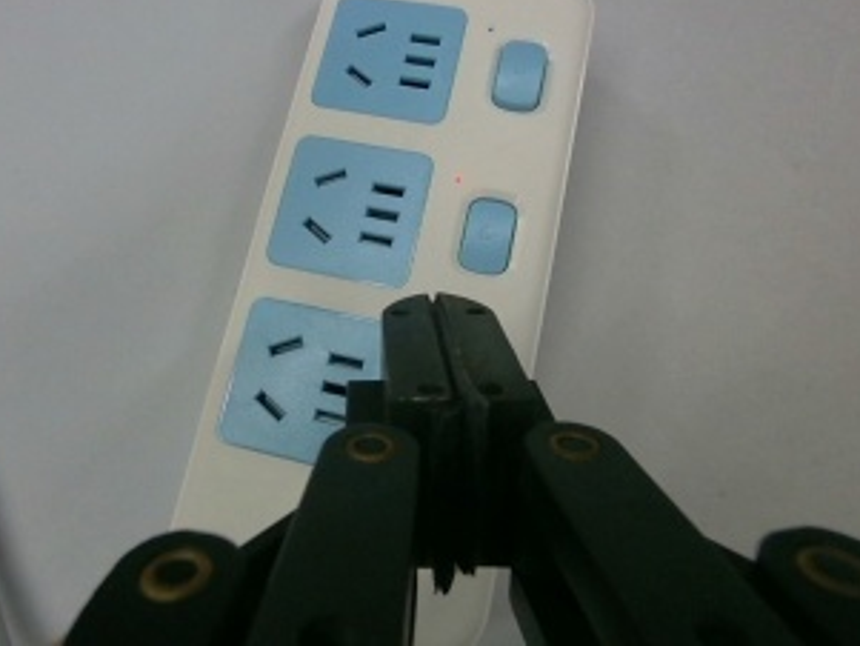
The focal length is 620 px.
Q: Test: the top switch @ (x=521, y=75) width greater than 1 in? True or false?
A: false
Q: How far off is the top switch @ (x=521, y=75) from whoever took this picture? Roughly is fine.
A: Roughly 15 cm.
